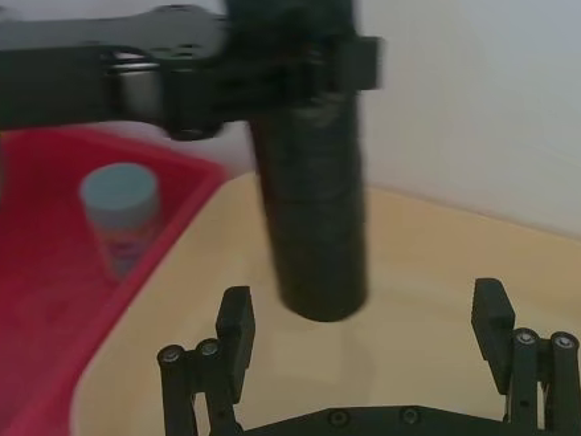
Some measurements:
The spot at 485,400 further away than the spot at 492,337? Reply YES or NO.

YES

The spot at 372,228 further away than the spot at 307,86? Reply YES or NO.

YES

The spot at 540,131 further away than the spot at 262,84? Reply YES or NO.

YES

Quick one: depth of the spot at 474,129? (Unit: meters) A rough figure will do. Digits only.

0.34

